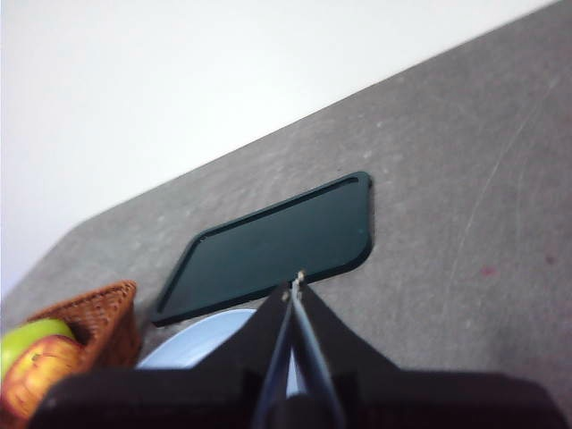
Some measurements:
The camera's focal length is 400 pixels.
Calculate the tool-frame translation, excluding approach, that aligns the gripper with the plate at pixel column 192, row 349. It's 8.7 cm left and 16.3 cm down.
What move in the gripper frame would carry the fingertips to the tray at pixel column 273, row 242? It's 2.3 cm left, 12.1 cm down and 30.2 cm forward in the gripper's frame.
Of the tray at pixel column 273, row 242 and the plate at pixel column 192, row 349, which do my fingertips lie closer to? The plate is the nearer one.
